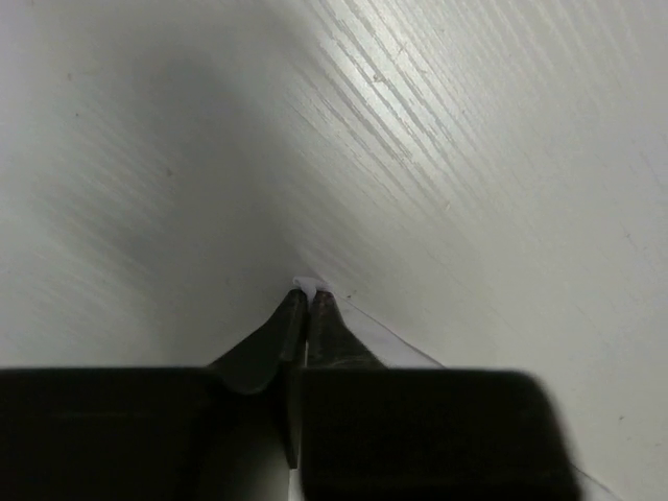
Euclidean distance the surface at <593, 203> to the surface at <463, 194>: 2.0 in
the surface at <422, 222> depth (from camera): 5.7 in
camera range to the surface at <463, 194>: 5.5 in
